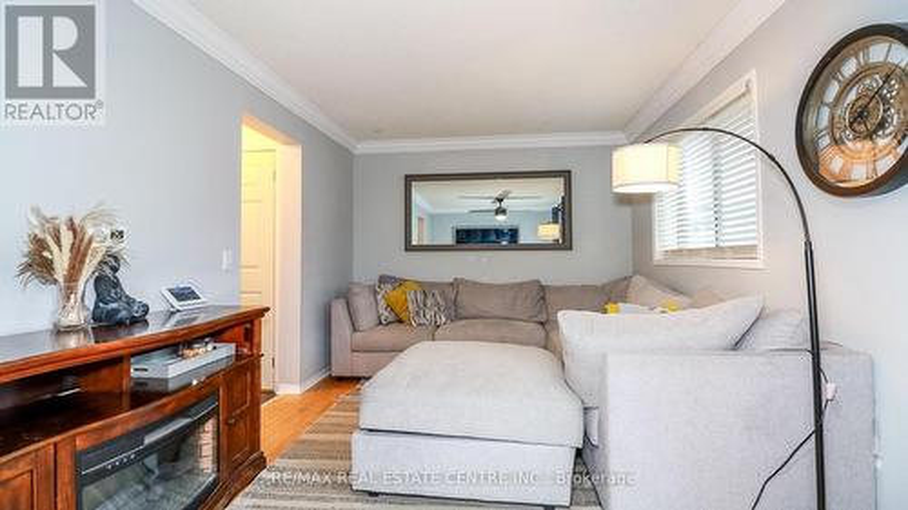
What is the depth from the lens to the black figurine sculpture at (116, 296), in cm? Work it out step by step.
Opposite edges: (115, 255), (115, 326)
Real span across the view ≈ 27.4 cm
Span in pixels = 326 − 255 = 71 px
Focal length ≈ 450 px
Depth = focal length × real span ÷ span in pixels = 450 × 27.4 ÷ 71 = 173.7 cm
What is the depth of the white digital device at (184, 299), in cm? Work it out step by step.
Opposite edges: (161, 291), (207, 302)
Real span across the view ≈ 23.1 cm
Span in pixels = √((207 − 161)² + (302 − 291)²) = 47 px
Depth = focal length × real span ÷ span in pixels = 450 × 23.1 ÷ 47 = 221.2 cm
